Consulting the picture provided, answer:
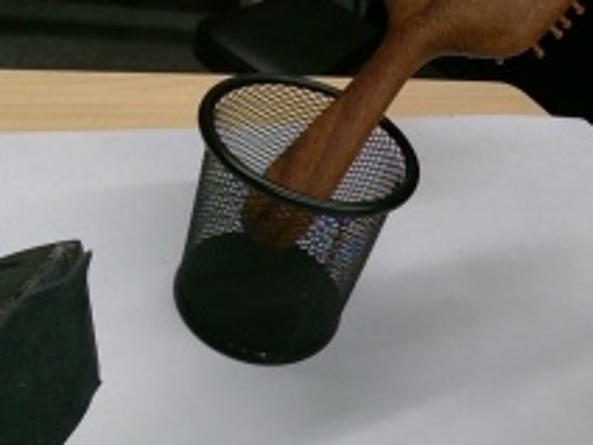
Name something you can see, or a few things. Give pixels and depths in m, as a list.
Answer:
- cup (297, 228): 0.223 m
- brush handle (351, 130): 0.249 m

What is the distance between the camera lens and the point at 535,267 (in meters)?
0.389

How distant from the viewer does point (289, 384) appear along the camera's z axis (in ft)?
0.888

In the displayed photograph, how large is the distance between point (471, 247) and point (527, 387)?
0.107 m

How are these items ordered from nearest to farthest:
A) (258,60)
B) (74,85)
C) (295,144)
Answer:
(295,144)
(74,85)
(258,60)

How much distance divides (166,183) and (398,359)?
0.163m

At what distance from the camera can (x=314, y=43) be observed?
1.098m

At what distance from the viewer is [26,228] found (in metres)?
0.301

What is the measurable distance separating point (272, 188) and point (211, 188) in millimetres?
36

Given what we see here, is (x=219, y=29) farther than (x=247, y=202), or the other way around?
(x=219, y=29)

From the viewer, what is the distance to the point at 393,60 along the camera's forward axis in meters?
0.244

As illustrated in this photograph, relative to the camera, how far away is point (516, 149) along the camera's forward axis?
1.666 ft

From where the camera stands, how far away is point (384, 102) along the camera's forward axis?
249 millimetres

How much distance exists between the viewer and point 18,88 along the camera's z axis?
0.416m

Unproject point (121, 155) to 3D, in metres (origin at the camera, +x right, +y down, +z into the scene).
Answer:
(-0.100, -0.038, 0.363)

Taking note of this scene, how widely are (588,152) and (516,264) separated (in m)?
0.228

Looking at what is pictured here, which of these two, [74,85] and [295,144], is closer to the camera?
[295,144]

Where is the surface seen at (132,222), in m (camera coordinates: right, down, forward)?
(-0.084, 0.001, 0.323)
